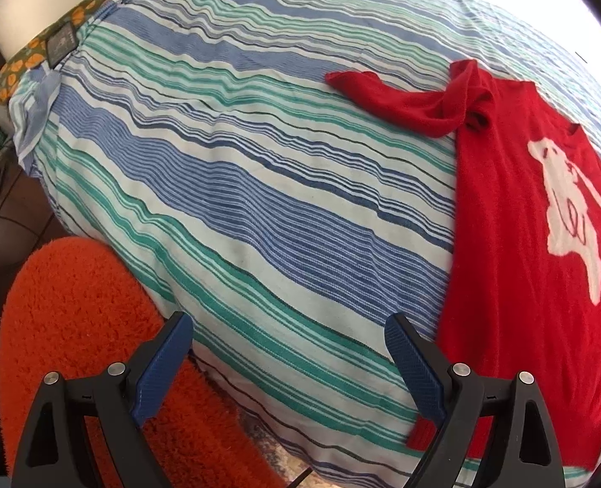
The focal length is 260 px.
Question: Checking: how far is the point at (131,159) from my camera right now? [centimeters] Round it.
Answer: 19

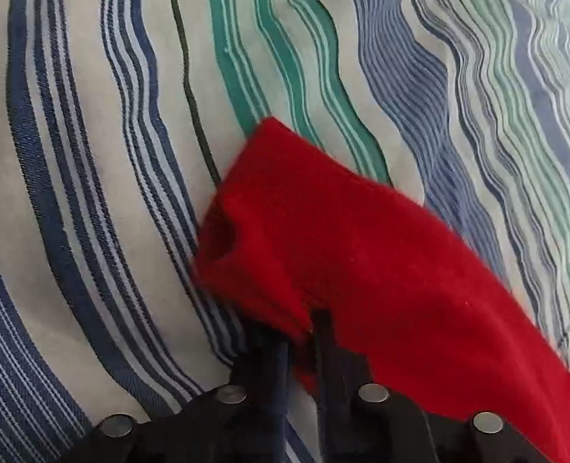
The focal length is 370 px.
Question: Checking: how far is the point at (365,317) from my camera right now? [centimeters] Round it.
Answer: 12

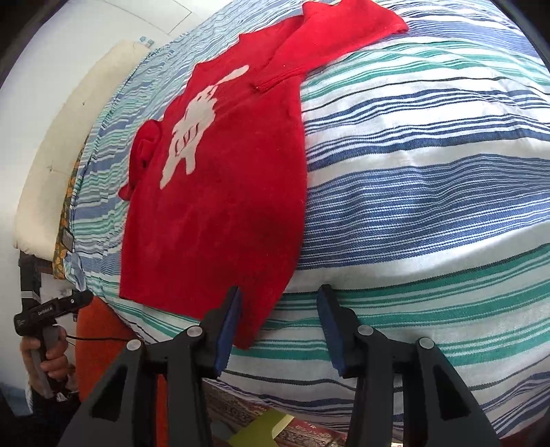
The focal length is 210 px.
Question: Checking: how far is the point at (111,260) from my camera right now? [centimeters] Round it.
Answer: 36

